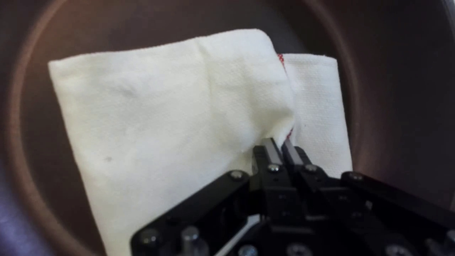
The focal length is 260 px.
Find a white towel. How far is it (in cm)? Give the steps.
Location: (171, 107)
Endpoints: (76, 162), (339, 85)
Span in pixels = √((339 − 76)² + (162 − 85)²) = 274 px
True span ≈ 17.8 cm
Distance from the camera = focal length × true span / span in pixels = 260 × 17.8 / 274 = 16.9 cm
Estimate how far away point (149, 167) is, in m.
0.16
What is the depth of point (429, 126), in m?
0.16
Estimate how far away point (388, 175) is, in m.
0.18
